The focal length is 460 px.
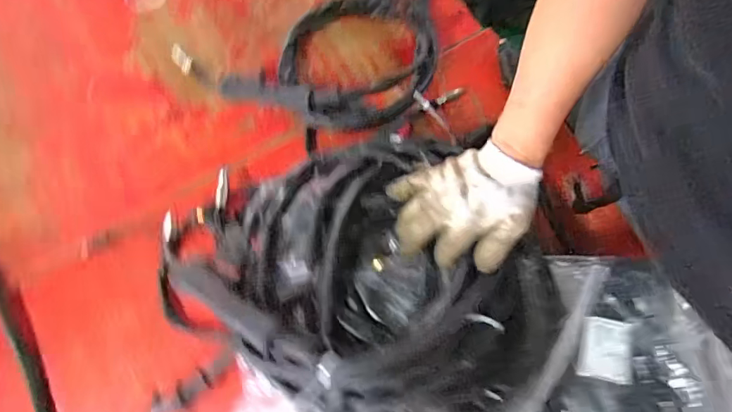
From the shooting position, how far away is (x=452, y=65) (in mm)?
762

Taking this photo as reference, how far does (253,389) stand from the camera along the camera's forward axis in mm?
545

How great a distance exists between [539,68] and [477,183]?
0.14 meters

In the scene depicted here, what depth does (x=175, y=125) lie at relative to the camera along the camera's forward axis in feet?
2.41

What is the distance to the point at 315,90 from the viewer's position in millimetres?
729

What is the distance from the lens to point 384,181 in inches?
22.17

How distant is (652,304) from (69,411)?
2.517 feet

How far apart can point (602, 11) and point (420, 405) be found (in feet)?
1.38

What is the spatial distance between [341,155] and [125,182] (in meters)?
0.36

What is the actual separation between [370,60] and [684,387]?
636 mm

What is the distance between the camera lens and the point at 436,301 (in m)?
0.50

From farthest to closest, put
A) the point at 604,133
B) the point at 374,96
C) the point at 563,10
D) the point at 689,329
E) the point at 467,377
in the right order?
the point at 374,96 → the point at 604,133 → the point at 689,329 → the point at 467,377 → the point at 563,10

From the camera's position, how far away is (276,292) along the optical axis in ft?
1.88

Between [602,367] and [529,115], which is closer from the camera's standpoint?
[529,115]

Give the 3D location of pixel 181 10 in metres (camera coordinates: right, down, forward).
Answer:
(-0.319, -0.338, 0.801)

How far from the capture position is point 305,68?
775mm

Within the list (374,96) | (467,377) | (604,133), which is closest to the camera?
(467,377)

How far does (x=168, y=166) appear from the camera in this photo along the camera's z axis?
28.69 inches

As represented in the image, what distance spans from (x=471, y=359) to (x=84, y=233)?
0.59 m

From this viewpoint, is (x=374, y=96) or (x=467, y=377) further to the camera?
(x=374, y=96)

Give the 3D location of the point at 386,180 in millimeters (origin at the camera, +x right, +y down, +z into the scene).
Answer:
(26, -31, 562)

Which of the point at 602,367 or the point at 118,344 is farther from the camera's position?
the point at 118,344

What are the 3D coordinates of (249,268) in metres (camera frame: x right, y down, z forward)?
(-0.142, 0.076, 0.576)
